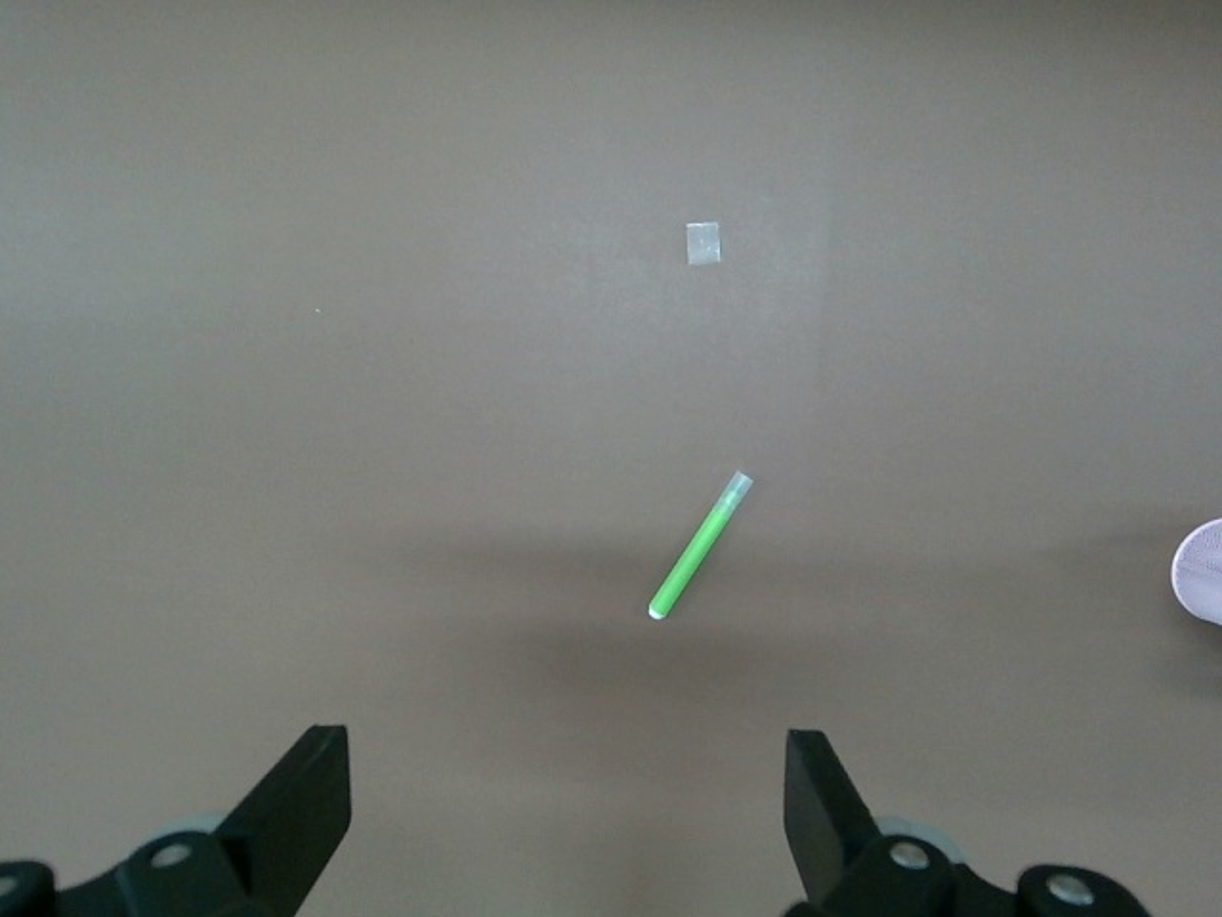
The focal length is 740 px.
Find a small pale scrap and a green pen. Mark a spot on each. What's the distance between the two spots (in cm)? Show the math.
Small pale scrap: at (701, 234), depth ~ 54.9 cm
Green pen: at (684, 568), depth ~ 56.7 cm
Offset across the image ~ 25.1 cm
Depth offset = 56.7 - 54.9 = 1.8 cm
Straight-line distance = sqrt(offset across the image**2 + depth offset**2) = sqrt(25.1**2 + 1.8**2) = 25.2 cm
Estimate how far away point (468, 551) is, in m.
0.588
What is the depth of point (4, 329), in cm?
59.3
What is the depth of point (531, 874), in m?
0.616
